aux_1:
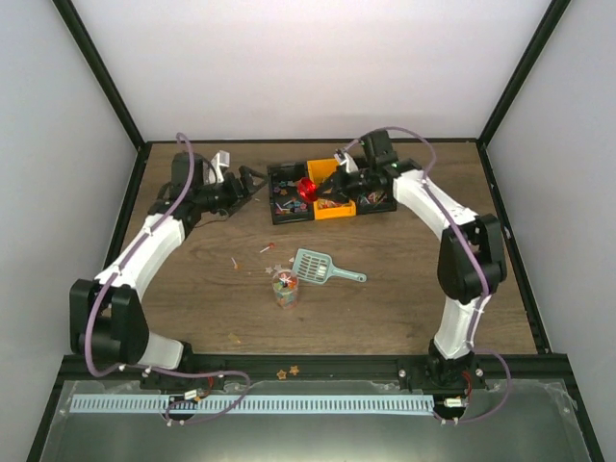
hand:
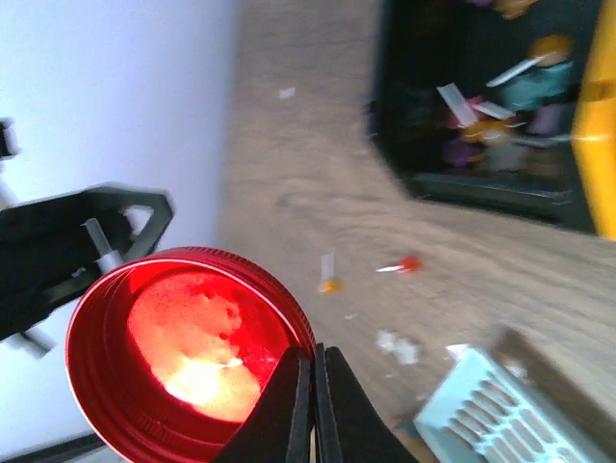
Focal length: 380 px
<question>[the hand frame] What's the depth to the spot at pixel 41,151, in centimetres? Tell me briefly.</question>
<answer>Around 55.2 centimetres.</answer>
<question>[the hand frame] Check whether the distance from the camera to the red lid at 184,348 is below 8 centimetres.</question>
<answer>No.</answer>
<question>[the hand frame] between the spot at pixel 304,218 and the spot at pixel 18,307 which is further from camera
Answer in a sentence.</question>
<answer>The spot at pixel 304,218 is the farther one.</answer>
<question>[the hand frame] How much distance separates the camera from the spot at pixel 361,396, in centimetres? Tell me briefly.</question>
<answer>Roughly 6.7 centimetres.</answer>
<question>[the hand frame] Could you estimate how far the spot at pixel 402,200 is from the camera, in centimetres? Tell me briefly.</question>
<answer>About 31.1 centimetres from the camera.</answer>
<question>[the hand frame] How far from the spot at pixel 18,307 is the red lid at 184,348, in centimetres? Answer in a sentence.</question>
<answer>It comes to 16.0 centimetres.</answer>
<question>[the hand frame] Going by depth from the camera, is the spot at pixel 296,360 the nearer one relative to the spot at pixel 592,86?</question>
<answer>Yes.</answer>
